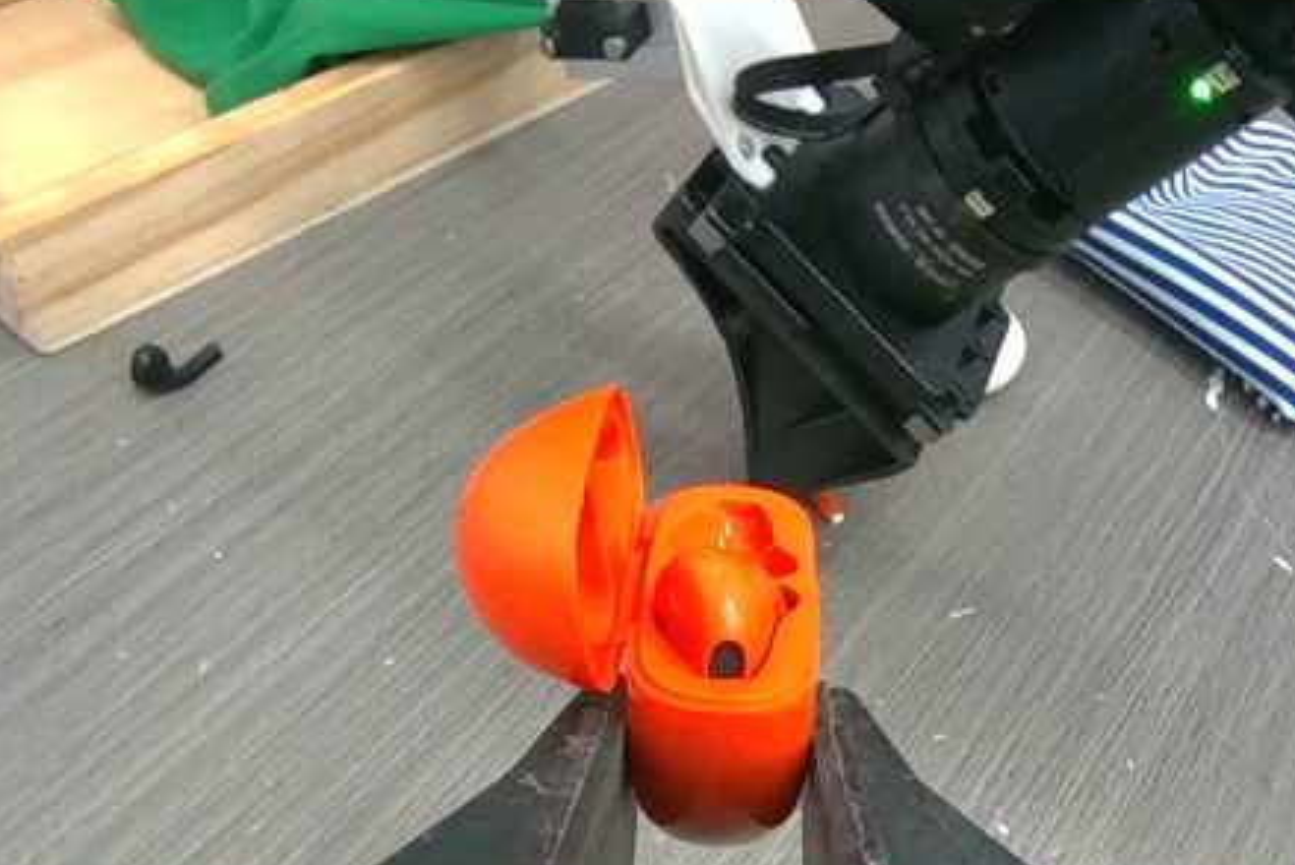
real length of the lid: 1.2 inches.
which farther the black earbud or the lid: The black earbud.
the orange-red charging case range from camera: 4.7 inches.
